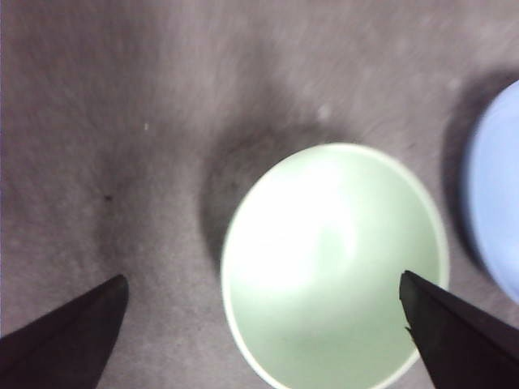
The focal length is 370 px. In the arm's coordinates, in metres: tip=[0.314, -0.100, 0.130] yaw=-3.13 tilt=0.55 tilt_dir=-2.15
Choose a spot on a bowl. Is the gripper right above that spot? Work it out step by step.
Bowl: pixel (332, 260)
Where the gripper would land: (229, 267)
Error right in the picture ≈ 0.084 m
Error up in the picture ≈ -0.003 m
Picture right, in the arm's axes = (cos(yaw), sin(yaw)) = (cos(-3.13), sin(-3.13)) = (-1.000, -0.012)
Picture up, in the arm's axes = (-sin(yaw), cos(yaw)) = (0.012, -1.000)
Move = error right × picture right + error up × picture up = 0.084 × (-1.000, -0.012) + (-0.003) × (0.012, -1.000) = (-0.084, 0.002) m
Goal = tip + move = (0.314, -0.100) + (-0.084, 0.002) = (0.230, -0.098) m
Distance to move = √((-0.084)² + 0.002²) = 0.084 m
Lined up (within 0.02 m)? 0.084 ≥ 0.02, so no
